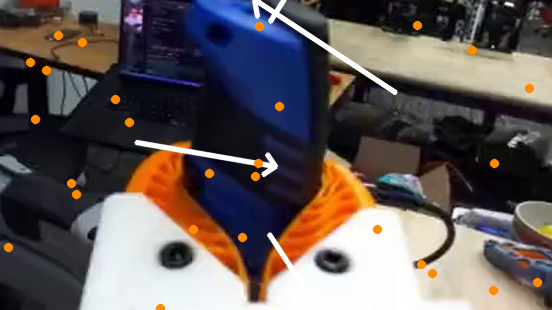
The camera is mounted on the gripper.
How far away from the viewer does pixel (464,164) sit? 2.76 m
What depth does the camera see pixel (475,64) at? 2.48 m
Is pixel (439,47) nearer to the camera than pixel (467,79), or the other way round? pixel (467,79)
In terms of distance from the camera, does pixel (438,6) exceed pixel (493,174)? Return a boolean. true
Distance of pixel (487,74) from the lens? 2.34 m
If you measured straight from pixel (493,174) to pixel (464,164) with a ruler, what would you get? 0.15 m
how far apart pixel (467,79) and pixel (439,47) 0.59 m
